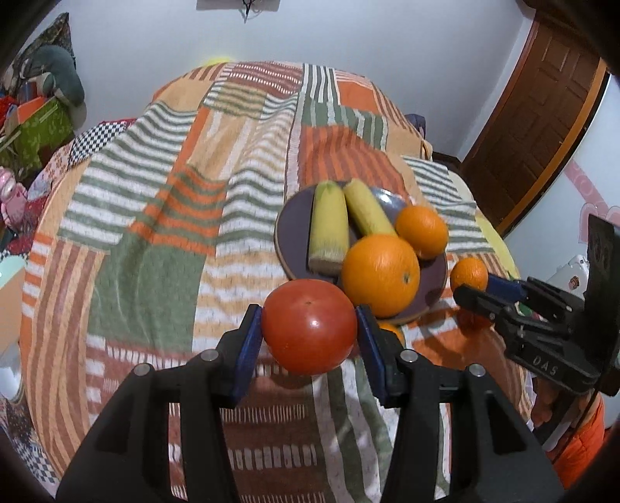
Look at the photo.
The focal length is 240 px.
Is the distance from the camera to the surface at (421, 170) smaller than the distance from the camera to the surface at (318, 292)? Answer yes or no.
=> no
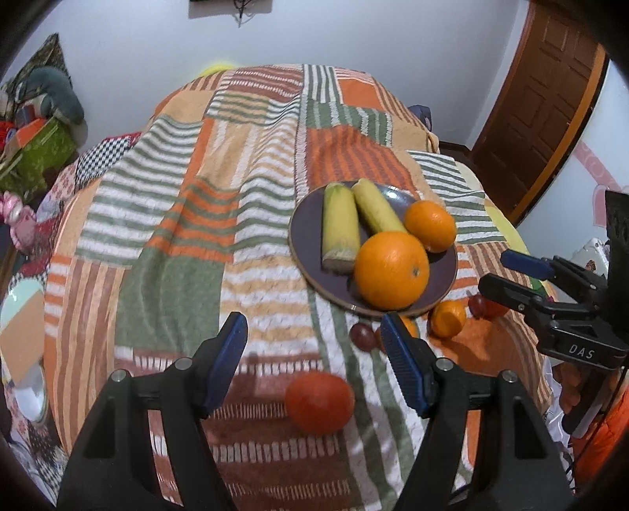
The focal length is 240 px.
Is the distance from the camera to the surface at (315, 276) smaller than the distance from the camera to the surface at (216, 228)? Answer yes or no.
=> yes
